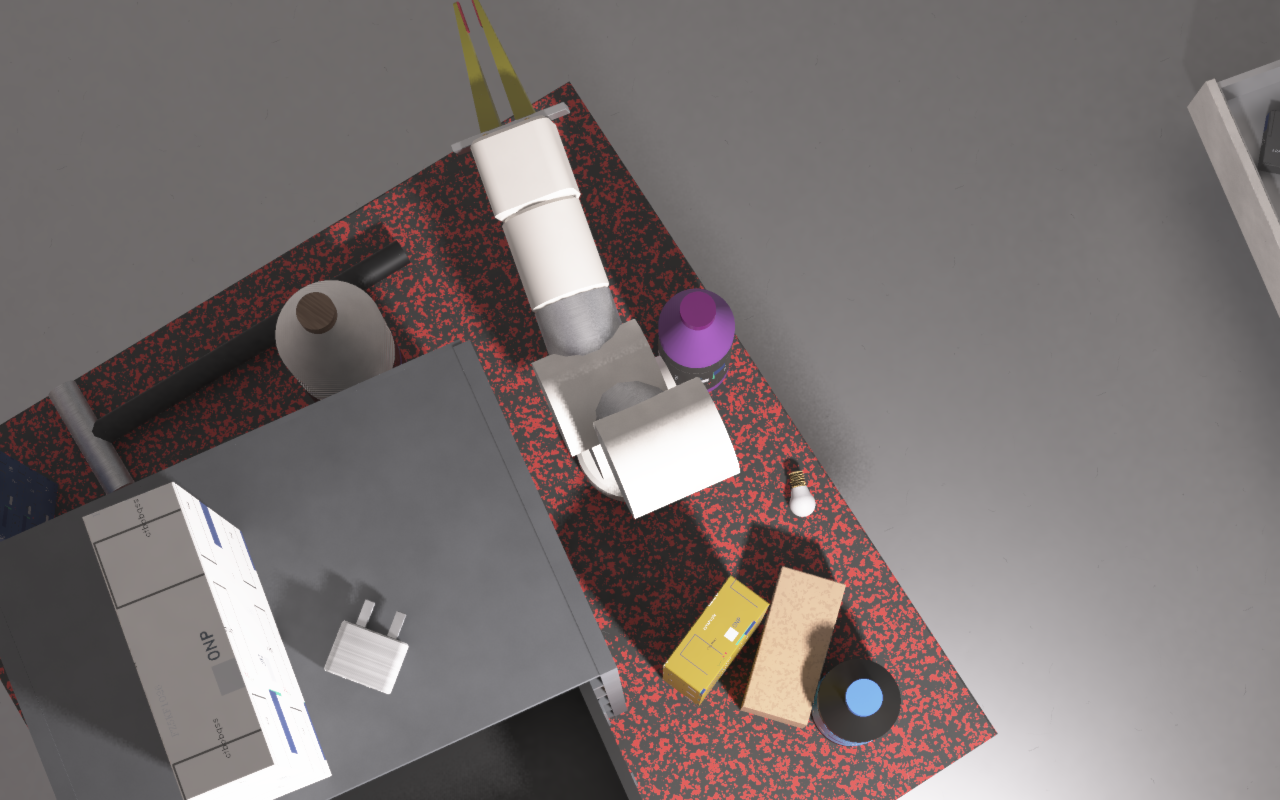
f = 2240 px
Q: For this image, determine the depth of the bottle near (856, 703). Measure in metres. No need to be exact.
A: 1.8 m
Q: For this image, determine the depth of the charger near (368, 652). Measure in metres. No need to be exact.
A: 1.5 m
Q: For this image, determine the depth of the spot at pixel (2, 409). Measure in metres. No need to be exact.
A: 2.8 m
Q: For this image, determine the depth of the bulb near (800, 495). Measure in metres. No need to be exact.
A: 2.0 m
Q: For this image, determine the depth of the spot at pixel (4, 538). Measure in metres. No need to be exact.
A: 1.9 m
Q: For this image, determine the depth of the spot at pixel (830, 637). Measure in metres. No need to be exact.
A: 1.9 m
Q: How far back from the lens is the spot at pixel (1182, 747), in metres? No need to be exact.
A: 2.7 m
